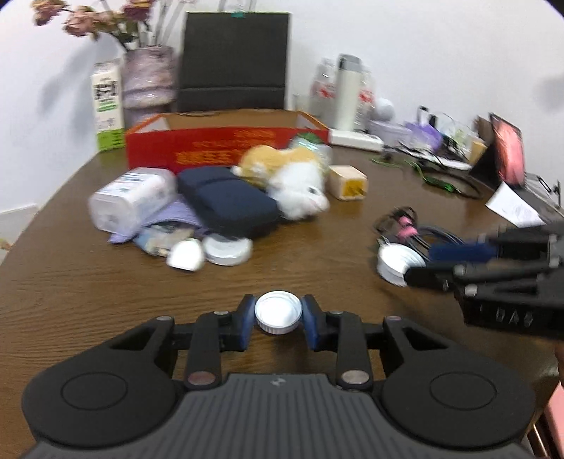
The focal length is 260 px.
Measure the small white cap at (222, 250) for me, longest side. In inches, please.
~1.6 in.
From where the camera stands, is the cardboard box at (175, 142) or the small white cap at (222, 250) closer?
The small white cap.
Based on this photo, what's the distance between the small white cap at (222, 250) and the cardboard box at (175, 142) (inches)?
~9.3 in.
